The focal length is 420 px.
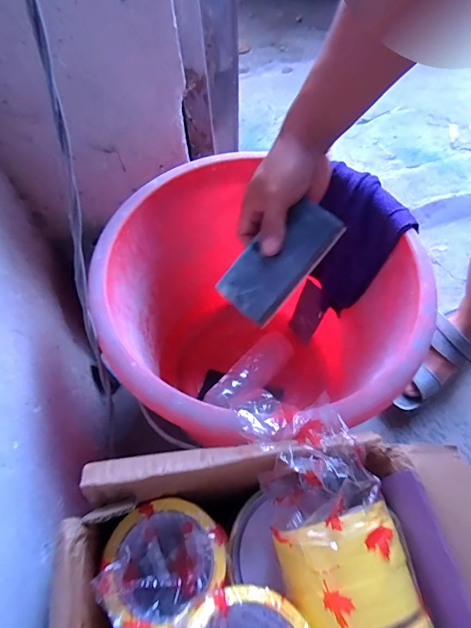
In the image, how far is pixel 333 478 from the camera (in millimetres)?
324

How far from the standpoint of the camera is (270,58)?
169.7 centimetres

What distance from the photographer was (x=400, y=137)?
3.716 feet

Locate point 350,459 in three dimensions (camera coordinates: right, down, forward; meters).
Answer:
(0.091, 0.115, 0.331)

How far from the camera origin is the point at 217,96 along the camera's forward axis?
0.733 metres

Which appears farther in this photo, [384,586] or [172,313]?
[172,313]

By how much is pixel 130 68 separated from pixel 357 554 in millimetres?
518

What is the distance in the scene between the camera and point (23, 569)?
36.1 centimetres

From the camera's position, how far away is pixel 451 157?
106.1 centimetres

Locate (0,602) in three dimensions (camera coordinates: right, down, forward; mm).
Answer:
(-178, 218, 319)

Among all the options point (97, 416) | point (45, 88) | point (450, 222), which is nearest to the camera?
point (45, 88)

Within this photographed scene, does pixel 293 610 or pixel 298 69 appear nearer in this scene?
pixel 293 610

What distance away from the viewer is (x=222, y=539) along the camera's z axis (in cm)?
35.2

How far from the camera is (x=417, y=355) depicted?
0.407 meters

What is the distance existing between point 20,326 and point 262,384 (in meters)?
0.390

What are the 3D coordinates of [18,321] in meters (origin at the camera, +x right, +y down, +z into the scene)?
(-0.241, 0.009, 0.467)

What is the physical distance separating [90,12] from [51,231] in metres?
0.319

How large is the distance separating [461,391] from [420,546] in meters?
0.506

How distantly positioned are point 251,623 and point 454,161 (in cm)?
108.5

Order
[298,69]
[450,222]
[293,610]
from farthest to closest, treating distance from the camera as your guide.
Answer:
[298,69], [450,222], [293,610]

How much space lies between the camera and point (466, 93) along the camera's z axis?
48.92 inches

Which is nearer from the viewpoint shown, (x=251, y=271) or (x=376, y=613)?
(x=376, y=613)

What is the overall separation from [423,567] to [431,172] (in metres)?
0.942
